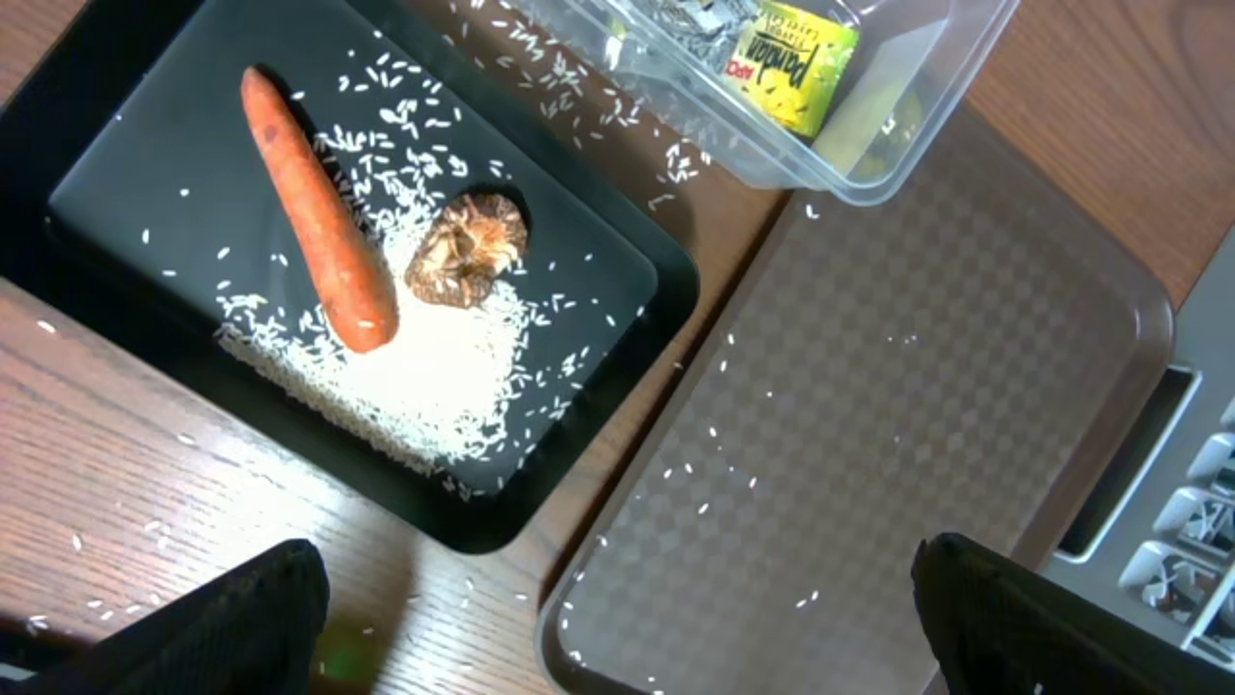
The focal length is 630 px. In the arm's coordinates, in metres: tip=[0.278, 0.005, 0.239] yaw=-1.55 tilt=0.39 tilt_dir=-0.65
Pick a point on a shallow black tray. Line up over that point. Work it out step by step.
Shallow black tray: at (147, 60)
Going straight down, the gripper lands at: (505, 342)
Offset right in the image ≈ -0.154 m
Offset up in the image ≈ 0.130 m
Image right, in the arm's axes = (cos(yaw), sin(yaw)) = (cos(-1.55), sin(-1.55)) = (0.021, -1.000)
Image up, in the arm's axes = (-sin(yaw), cos(yaw)) = (1.000, 0.021)
Move = offset right · image right + offset up · image up = -0.154 · (0.021, -1.000) + 0.130 · (1.000, 0.021) = (0.127, 0.157) m
Goal = tip + move = (0.278, 0.005) + (0.127, 0.157) = (0.405, 0.162) m
Distance to move = √(0.127² + 0.157²) = 0.202 m
Already lined up (within 0.02 m)? 0.202 ≥ 0.02, so no
